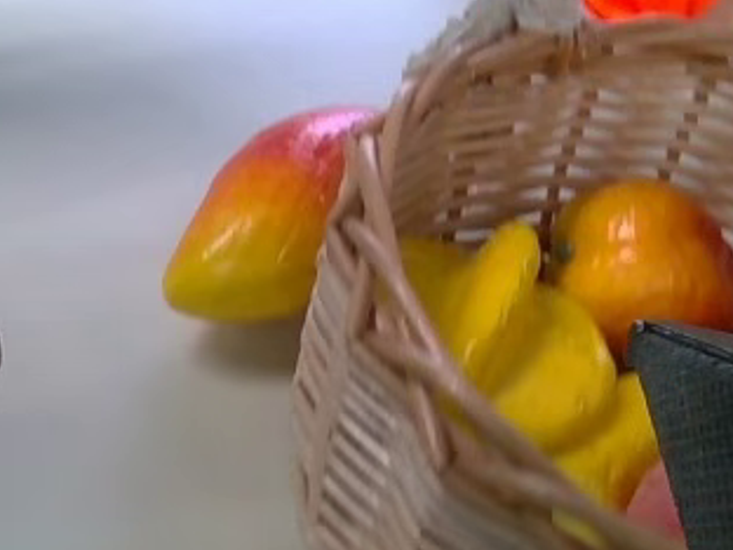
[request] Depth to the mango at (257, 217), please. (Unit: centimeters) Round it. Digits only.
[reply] 28
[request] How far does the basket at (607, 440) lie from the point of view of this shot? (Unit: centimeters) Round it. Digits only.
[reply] 24
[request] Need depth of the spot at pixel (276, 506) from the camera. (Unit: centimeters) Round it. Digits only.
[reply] 26
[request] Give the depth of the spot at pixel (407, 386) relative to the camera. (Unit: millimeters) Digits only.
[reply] 180
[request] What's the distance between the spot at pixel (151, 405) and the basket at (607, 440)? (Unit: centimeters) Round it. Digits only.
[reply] 13
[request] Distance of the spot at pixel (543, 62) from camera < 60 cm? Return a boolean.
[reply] true
